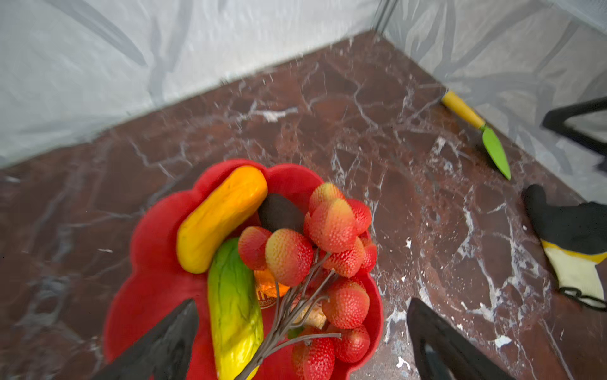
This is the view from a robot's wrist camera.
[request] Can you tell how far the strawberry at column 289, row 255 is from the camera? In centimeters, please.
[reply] That's 16.0 cm.
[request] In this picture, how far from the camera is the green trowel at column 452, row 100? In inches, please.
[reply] Looks like 18.6 in.
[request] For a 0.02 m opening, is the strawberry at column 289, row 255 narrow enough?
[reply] nope
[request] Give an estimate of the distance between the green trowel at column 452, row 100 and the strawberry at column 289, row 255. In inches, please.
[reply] I'd say 20.3 in.
